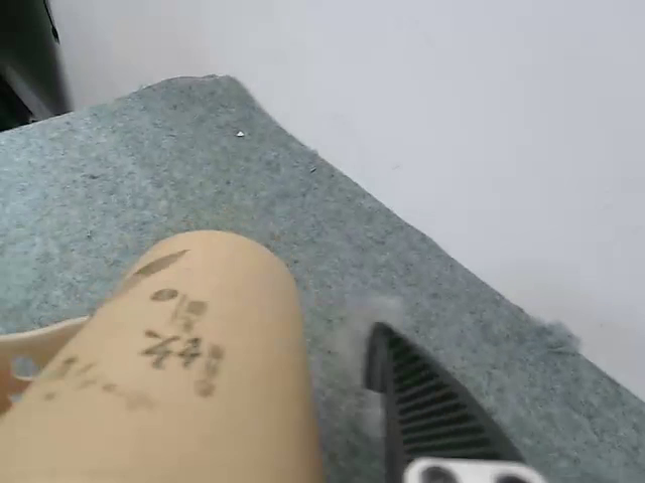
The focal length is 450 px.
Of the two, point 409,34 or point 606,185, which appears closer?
point 606,185

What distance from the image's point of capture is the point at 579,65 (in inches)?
10.90

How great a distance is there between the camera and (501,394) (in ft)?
1.08

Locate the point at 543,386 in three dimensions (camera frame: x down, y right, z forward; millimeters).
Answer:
(108, 157, 339)

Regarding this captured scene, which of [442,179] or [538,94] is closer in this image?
[538,94]

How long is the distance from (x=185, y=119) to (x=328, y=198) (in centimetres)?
16.5

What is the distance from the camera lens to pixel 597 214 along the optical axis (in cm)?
31.5

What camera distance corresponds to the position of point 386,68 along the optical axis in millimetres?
370

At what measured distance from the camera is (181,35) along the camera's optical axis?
53.3 cm

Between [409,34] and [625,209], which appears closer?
[625,209]

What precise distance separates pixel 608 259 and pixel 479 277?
4.16 inches

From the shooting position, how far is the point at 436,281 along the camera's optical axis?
38.6cm

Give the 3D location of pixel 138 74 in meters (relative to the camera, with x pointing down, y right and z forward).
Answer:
(-0.238, -0.275, 0.649)

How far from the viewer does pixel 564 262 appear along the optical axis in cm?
34.7

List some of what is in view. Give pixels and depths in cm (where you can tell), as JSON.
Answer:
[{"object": "white wall", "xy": [454, 111], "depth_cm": 34.8}, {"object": "held cup", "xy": [172, 371]}]

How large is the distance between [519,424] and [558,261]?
125 mm

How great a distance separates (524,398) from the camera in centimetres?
33.2

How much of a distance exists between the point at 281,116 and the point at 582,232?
309 mm
